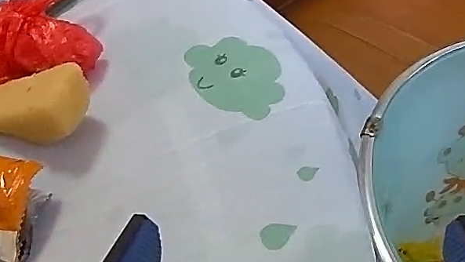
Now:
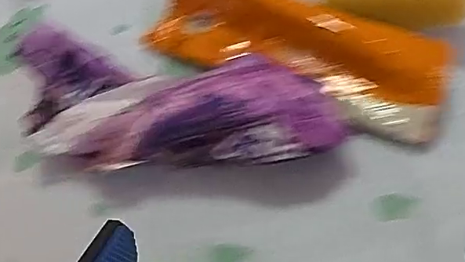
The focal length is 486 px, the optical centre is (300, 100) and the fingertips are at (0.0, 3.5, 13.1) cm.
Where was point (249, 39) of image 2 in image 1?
out of view
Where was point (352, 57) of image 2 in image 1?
out of view
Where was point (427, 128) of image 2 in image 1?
[18, 249]
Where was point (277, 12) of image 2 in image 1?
out of view
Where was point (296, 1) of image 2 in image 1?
out of view
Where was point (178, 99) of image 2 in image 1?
out of view
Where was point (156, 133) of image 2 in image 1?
out of view
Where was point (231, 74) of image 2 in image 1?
out of view
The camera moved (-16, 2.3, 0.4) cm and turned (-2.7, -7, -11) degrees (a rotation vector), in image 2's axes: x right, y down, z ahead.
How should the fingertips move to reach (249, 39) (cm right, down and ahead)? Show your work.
Match in image 1: out of view, so can't triangulate
Depth by eye ≈ 22.4 cm
Right of the camera = (x − centre x) × depth / focal length = (249 − 300) × 22.4 / 486 = -2.4 cm
Down from the camera = (y − centre y) × depth / focal length = (39 − 100) × 22.4 / 486 = -2.8 cm
From the fingertips = (right, down, depth) − fingertips = (-2.4, -2.8, 22.4) − (0.0, 3.5, 13.1) = (-2.4, -6.3, 9.3) cm
Between the fingers? no
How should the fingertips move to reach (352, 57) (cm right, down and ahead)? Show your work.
Match in image 1: out of view, so can't triangulate
Depth by eye ≈ 20.4 cm
Right of the camera = (x − centre x) × depth / focal length = (352 − 300) × 20.4 / 486 = 2.2 cm
Down from the camera = (y − centre y) × depth / focal length = (57 − 100) × 20.4 / 486 = -1.8 cm
From the fingertips = (right, down, depth) − fingertips = (2.2, -1.8, 20.4) − (0.0, 3.5, 13.1) = (2.2, -5.3, 7.3) cm
Between the fingers? no
